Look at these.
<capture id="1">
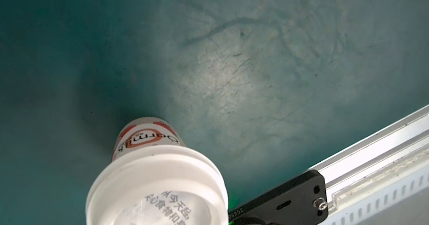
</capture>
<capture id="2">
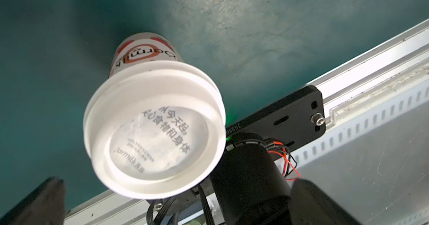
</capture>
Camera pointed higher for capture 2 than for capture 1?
No

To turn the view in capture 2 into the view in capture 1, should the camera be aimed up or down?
Up

